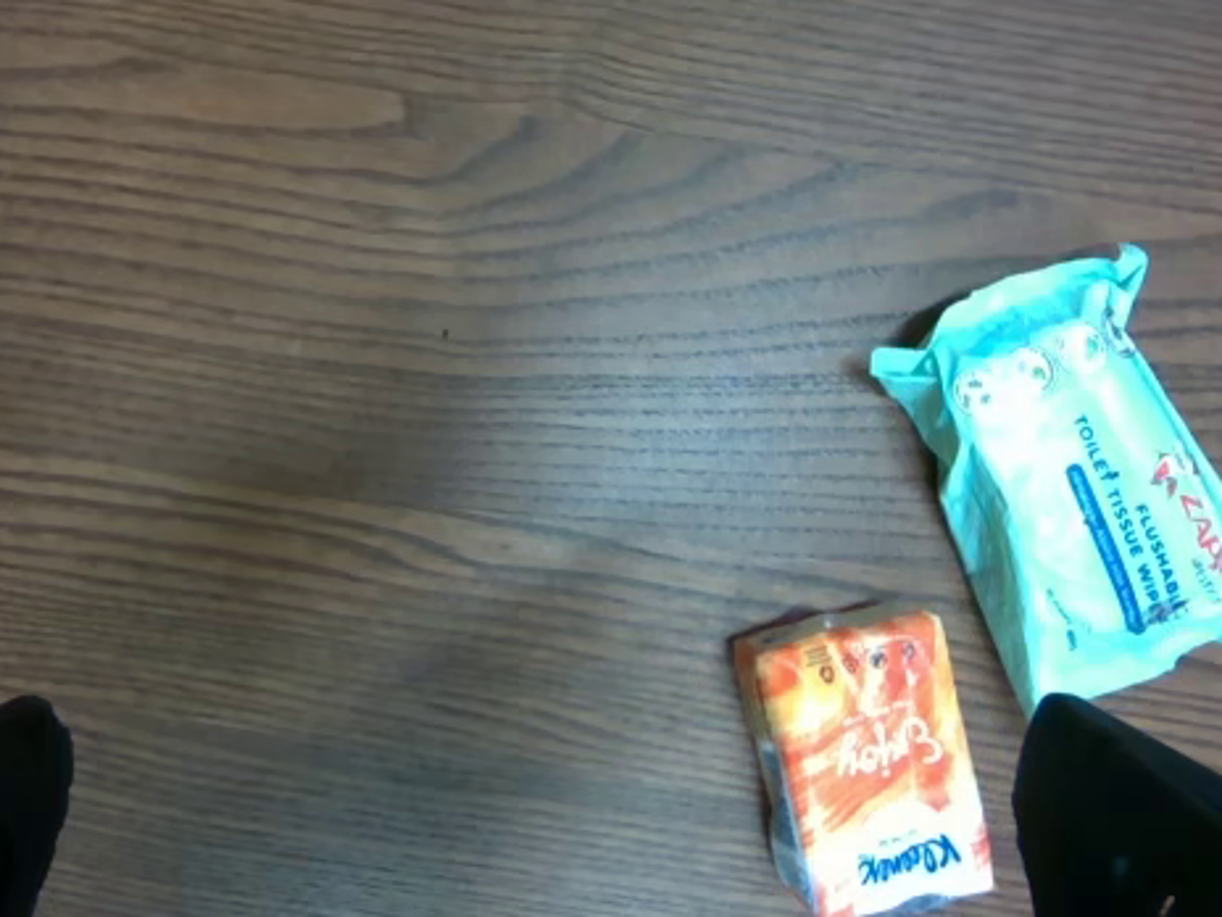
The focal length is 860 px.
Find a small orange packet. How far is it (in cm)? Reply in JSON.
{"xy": [849, 694], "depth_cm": 22.2}
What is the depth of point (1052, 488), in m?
0.226
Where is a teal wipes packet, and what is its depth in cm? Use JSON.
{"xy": [1102, 533], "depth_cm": 22.5}
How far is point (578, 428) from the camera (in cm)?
25.3
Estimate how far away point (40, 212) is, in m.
0.252
